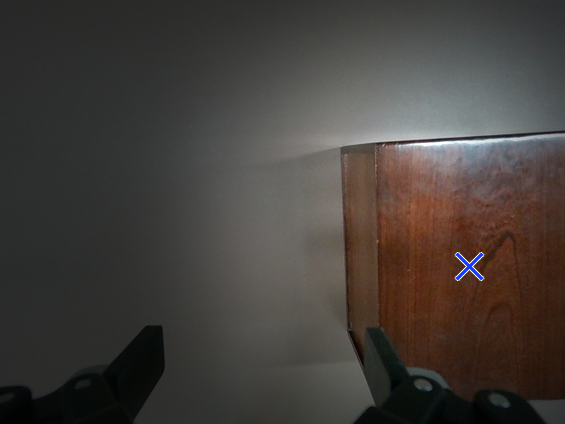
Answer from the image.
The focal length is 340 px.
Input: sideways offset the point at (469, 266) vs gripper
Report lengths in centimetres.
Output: right: 23.2cm
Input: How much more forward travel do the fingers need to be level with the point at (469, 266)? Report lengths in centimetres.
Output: 24.5cm
